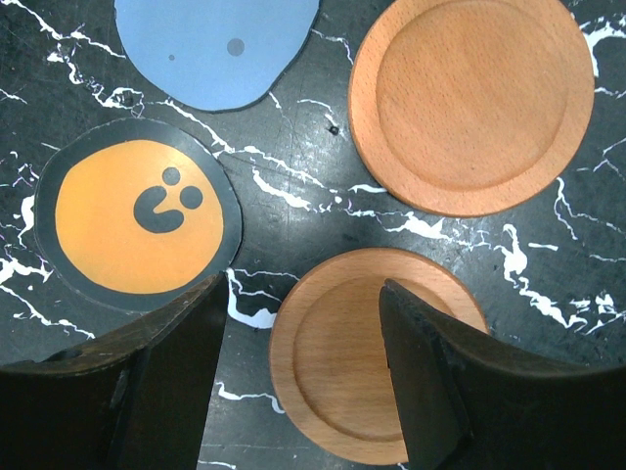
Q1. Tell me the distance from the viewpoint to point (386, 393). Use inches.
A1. 6.2

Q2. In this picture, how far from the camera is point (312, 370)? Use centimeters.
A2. 15.8

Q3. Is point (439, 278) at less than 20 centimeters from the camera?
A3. yes

